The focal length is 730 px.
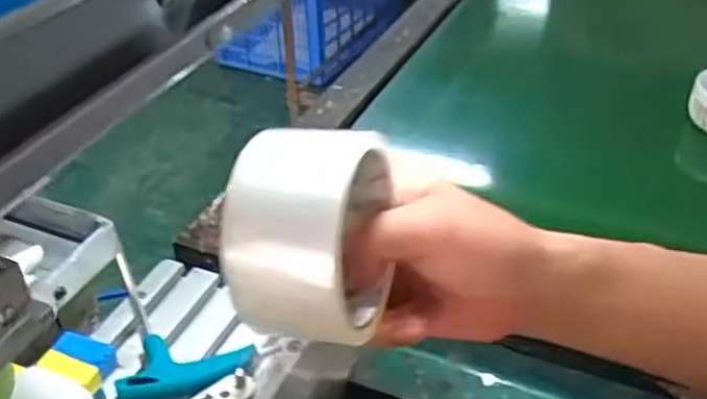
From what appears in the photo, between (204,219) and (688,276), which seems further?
(204,219)

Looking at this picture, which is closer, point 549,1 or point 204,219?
point 204,219

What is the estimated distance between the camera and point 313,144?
0.327 m

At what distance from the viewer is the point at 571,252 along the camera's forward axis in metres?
0.376

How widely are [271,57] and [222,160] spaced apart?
520mm

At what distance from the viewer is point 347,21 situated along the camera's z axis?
2.601 metres

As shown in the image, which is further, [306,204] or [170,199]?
[170,199]

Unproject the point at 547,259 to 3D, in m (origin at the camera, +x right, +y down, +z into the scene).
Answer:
(0.094, 0.030, 0.363)

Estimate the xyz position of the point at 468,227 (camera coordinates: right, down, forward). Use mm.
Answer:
(54, 14, 352)

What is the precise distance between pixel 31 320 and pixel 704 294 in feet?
1.092

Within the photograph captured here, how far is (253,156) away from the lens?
314 millimetres

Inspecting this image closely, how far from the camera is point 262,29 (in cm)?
238.7

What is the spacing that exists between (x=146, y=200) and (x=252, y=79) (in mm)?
616

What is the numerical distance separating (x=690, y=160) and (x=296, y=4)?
158.8 cm

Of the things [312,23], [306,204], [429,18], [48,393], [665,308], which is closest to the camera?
[306,204]

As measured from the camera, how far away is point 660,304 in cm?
38.7

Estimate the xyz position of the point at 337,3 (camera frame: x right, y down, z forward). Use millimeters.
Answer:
(-55, -661, 2525)

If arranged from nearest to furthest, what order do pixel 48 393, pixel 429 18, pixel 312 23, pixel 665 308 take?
pixel 48 393 < pixel 665 308 < pixel 429 18 < pixel 312 23

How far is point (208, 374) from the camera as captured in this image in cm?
40.6

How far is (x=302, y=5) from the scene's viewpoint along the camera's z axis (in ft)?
7.176

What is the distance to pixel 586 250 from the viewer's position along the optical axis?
383 mm

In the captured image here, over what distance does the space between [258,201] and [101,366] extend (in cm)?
13.3

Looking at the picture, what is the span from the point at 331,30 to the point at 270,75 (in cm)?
25.3
